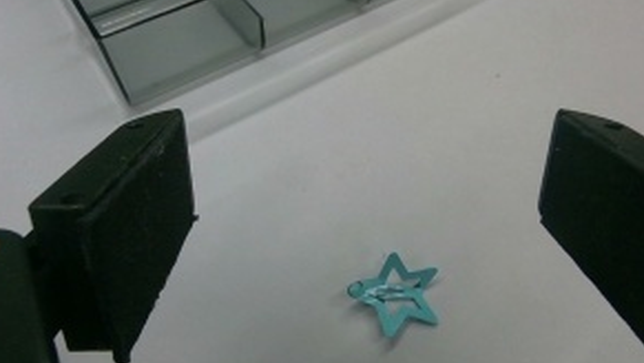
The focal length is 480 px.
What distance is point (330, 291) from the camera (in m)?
0.163

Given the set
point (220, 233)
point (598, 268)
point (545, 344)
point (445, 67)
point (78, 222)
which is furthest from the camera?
point (445, 67)

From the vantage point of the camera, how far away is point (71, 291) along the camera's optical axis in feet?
0.229

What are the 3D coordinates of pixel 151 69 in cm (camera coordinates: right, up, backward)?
(-6.8, 4.4, -19.0)

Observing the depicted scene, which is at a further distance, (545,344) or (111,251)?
(545,344)

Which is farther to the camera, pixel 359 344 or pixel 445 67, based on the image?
pixel 445 67

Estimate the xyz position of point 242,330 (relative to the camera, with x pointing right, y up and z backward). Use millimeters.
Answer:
(-25, -47, -156)

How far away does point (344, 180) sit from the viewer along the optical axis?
0.613 ft

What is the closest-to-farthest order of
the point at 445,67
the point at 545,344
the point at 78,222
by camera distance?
the point at 78,222 → the point at 545,344 → the point at 445,67

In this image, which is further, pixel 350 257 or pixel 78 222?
pixel 350 257

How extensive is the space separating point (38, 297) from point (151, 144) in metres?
0.032

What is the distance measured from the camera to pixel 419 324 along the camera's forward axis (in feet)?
0.514

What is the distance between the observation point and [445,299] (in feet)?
0.528

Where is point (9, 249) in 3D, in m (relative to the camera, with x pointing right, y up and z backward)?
(-0.042, -0.009, -0.066)

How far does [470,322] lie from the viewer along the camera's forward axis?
0.157 m

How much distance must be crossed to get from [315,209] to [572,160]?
102 mm

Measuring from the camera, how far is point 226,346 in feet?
0.502

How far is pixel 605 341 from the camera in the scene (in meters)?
0.153

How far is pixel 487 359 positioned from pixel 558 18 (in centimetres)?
18.1

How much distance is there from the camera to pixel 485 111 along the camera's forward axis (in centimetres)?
20.6

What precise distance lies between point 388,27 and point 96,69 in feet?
0.457

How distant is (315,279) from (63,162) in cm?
11.1

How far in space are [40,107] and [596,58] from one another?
0.835 feet
